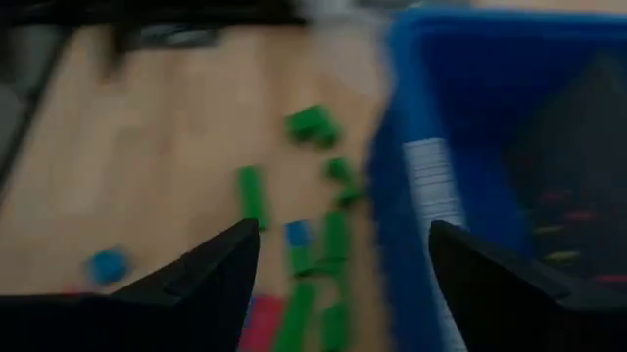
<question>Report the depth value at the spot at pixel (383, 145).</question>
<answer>approximately 13.7 inches</answer>
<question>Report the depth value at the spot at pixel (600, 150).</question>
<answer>approximately 11.8 inches</answer>
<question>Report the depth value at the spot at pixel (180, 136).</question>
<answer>approximately 18.5 inches</answer>
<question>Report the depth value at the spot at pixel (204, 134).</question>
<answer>approximately 18.6 inches</answer>
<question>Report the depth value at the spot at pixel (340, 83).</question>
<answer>approximately 21.1 inches</answer>
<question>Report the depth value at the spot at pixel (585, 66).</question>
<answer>approximately 12.4 inches</answer>
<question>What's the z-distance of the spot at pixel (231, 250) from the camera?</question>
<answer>approximately 3.1 inches</answer>
